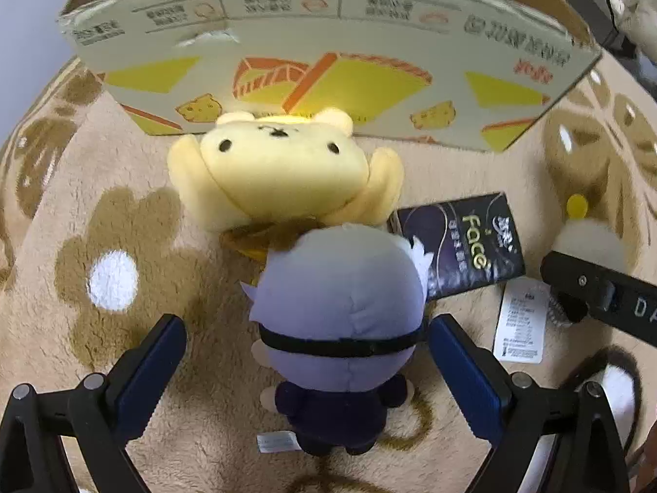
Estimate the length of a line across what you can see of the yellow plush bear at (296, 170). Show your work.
True size ≈ 8.8 cm
Edge pixels: (183, 207), (362, 150)
Size in pixels = √((362 − 183)² + (207 − 150)²) = 188 px
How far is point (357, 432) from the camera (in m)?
0.10
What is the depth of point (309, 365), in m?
0.10
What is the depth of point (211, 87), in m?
0.13
